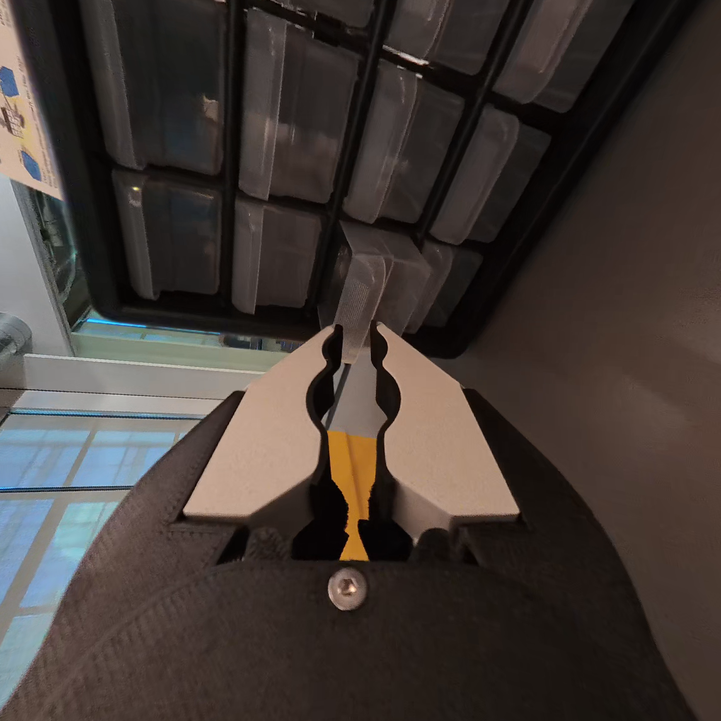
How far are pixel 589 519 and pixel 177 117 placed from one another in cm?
17.0

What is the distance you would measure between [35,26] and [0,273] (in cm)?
354.4

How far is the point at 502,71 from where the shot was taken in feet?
0.416

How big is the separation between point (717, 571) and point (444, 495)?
0.105m

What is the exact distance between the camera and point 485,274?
0.187 metres

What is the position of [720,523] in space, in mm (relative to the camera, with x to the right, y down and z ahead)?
(110, 50, 103)

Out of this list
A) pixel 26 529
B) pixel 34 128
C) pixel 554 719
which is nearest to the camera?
pixel 554 719

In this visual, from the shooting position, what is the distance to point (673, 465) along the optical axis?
11.5 centimetres

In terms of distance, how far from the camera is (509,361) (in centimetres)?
19.1

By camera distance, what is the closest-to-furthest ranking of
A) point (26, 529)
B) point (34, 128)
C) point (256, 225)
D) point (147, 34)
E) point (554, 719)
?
point (554, 719) < point (147, 34) < point (256, 225) < point (34, 128) < point (26, 529)

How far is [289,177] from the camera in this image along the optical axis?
13.9 cm

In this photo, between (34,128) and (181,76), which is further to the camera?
(34,128)

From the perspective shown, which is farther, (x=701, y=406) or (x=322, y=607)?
(x=701, y=406)

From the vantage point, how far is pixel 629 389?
0.131 meters

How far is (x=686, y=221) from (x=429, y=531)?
0.142m

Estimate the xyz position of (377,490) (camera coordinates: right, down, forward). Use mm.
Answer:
(4, 31, 79)

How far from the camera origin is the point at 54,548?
2287mm

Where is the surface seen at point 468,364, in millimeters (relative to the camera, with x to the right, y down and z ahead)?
(73, 3, 227)

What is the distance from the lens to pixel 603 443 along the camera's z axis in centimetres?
13.8

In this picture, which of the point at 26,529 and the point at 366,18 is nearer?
the point at 366,18

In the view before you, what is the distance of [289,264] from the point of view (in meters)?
0.167

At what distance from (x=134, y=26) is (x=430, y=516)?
16.1 centimetres

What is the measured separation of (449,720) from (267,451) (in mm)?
54
